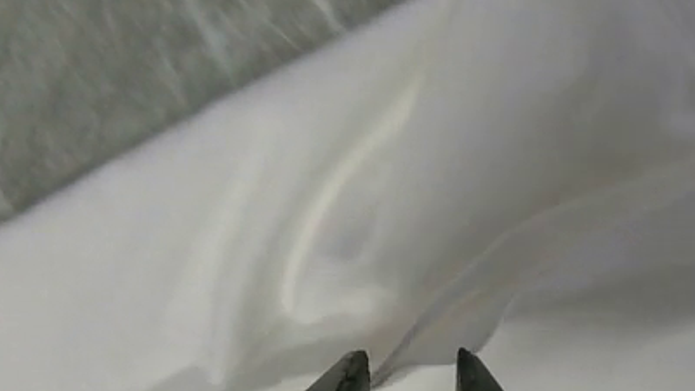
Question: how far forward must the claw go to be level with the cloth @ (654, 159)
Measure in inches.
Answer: 1.2 in

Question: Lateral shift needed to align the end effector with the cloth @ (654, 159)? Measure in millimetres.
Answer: 51 mm to the right

